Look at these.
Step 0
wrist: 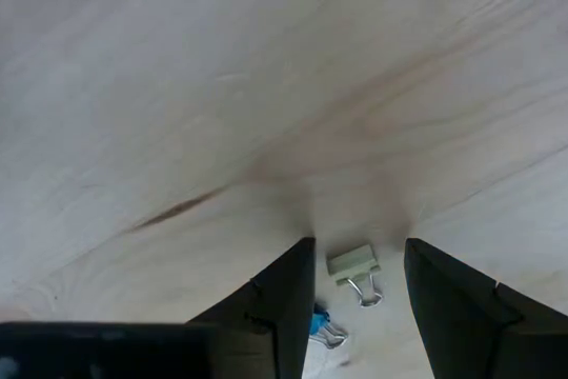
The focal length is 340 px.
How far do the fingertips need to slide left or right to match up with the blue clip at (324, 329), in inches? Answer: 0.3 inches to the left
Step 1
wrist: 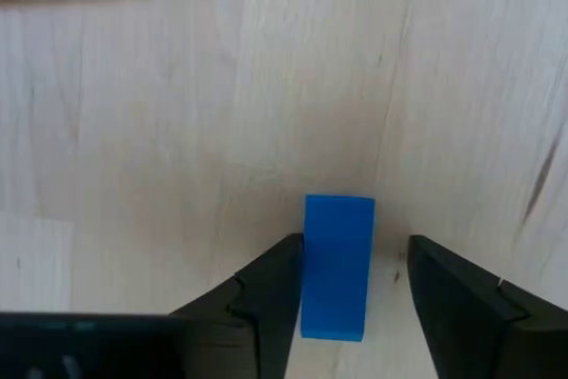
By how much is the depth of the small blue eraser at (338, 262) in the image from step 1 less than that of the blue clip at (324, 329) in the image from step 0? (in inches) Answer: 1.0 inches
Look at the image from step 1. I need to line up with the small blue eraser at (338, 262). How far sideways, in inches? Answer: 0.2 inches to the left
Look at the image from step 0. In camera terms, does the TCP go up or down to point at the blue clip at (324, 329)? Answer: down
